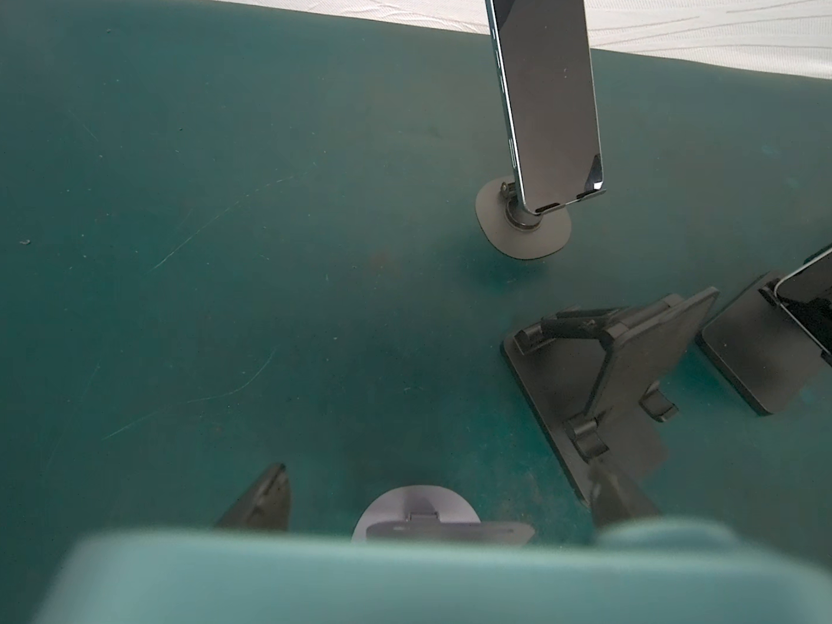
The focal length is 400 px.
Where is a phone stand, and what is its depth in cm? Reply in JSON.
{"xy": [525, 236], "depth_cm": 34.2}
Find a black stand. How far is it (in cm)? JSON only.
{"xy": [753, 342], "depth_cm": 31.0}
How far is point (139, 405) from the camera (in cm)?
25.2
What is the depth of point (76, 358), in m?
0.260
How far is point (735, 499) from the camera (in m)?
0.262
